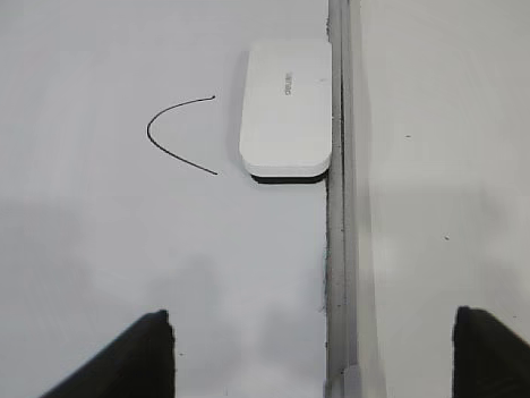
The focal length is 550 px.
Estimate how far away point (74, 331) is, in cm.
31.9
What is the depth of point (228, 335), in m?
0.318
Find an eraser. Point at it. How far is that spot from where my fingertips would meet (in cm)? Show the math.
Where the fingertips would meet: at (310, 346), depth ≈ 12.1 cm
Eraser: at (284, 111), depth ≈ 38.4 cm
Forward = object depth − fingertip depth = 38.4 − 12.1 = 26.3 cm
Right of the fingertips ≈ -2.1 cm
Down from the fingertips ≈ -10.7 cm
Distance = √(forward² + right² + down²) = √(26.3² + (-2.1)² + (-10.7)²) = 28.5 cm
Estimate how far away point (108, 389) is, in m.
0.087
